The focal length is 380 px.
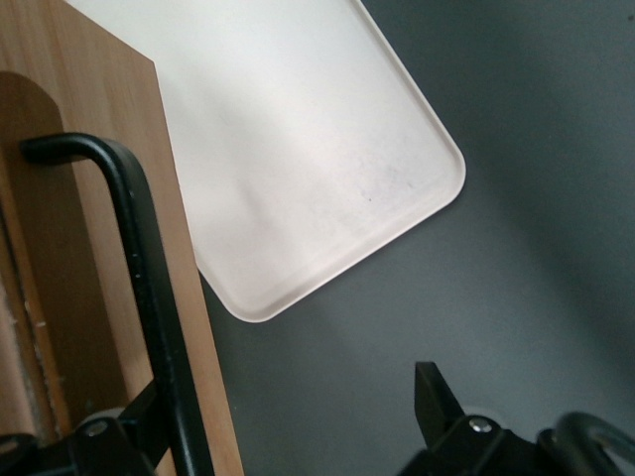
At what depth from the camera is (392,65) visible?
13.54 inches

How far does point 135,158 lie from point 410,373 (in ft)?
1.118

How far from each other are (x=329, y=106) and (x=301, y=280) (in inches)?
6.65

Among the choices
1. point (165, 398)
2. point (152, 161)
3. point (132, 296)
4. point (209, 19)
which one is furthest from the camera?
point (209, 19)

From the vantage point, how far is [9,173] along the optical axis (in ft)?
0.358

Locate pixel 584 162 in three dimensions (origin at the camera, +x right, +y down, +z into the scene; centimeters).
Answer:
(23.4, -6.8, 33.7)

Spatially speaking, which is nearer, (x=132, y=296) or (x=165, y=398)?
(x=165, y=398)

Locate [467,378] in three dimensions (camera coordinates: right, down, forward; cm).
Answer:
(14.4, 13.9, 37.7)

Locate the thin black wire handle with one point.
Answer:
(150,297)

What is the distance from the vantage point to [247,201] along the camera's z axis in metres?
0.377

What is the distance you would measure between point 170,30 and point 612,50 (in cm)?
39.6

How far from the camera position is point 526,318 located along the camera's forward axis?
36.2cm

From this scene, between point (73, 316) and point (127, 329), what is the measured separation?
2.8 cm

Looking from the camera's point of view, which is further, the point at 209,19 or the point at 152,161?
the point at 209,19

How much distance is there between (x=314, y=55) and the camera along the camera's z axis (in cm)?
35.0

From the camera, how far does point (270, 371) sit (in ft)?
1.314

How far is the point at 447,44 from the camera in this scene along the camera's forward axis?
1.101 feet

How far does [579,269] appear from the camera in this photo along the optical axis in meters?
0.350
